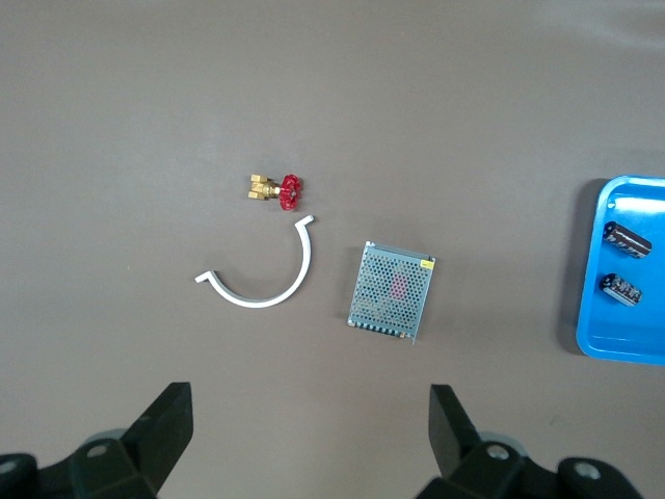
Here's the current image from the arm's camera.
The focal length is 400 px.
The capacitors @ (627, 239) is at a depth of 561 mm.
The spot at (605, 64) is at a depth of 570 mm.
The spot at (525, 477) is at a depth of 99 mm.
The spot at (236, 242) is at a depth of 617 mm.
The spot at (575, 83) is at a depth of 574 mm.
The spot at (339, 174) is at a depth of 600 mm.
